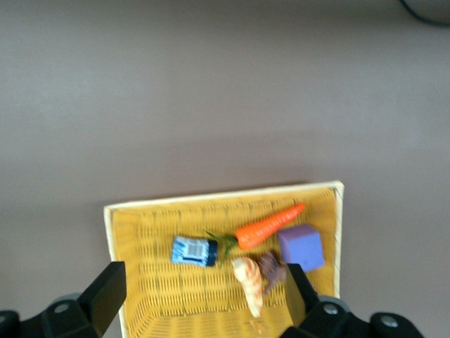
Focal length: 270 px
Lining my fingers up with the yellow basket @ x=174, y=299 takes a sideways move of 86 millimetres left.
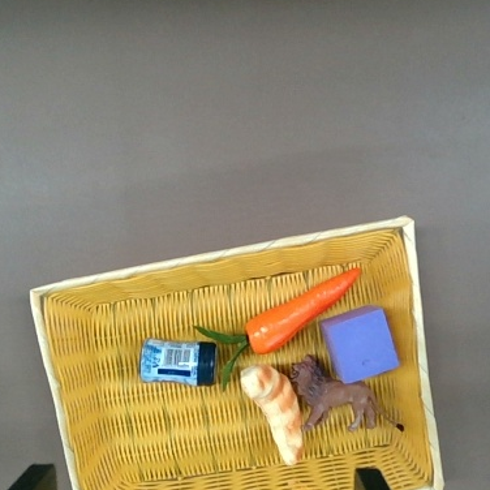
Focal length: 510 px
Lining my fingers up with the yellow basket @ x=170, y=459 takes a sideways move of 71 millimetres left.
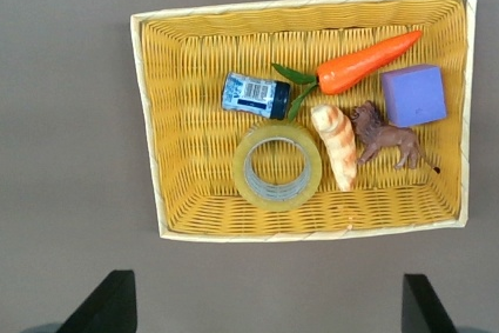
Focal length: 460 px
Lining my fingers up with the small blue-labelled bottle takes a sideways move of 30 millimetres left.
